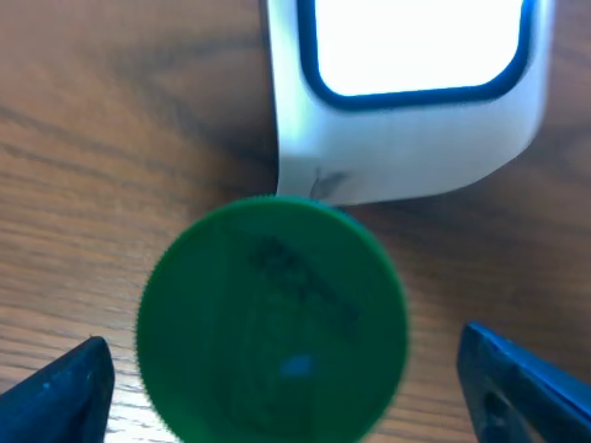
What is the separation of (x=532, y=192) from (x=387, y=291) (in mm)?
138

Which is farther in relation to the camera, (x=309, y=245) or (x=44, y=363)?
(x=44, y=363)

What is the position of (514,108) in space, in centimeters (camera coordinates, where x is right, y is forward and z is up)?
(6.6, 12.3, 3.4)

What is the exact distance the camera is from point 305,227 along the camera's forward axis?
99 mm

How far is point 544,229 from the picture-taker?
0.647ft

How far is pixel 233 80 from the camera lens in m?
0.182

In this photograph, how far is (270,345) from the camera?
9.6 cm

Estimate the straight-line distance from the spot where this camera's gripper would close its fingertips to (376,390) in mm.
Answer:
25

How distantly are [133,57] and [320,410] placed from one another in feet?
0.539

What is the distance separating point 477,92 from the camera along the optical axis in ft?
0.397

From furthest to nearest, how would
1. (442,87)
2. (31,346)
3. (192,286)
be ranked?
(31,346) → (442,87) → (192,286)

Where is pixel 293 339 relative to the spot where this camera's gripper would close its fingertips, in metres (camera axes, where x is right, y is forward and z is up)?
(0.004, 0.002, 0.006)

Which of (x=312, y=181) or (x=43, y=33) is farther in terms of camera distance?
(x=43, y=33)

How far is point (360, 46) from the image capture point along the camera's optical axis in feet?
0.370

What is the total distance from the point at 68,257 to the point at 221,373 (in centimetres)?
10.9

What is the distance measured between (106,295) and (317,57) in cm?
13.0

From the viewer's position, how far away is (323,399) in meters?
0.096

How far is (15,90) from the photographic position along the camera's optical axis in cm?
16.8

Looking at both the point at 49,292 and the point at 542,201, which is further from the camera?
the point at 542,201

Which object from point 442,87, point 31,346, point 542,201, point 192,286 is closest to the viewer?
point 192,286

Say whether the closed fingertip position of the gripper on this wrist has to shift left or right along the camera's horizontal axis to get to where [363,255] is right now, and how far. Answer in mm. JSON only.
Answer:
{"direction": "right", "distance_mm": 22}

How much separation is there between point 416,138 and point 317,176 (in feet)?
0.109

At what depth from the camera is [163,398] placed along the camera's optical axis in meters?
0.098

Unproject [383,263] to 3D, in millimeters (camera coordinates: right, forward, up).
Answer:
(22, 100, -10)

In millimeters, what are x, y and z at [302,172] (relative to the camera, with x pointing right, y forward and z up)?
(2, 131, 16)

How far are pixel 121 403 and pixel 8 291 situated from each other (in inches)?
2.67

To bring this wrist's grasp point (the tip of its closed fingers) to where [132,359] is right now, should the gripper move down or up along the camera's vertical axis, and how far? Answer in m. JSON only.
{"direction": "down", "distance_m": 0.025}
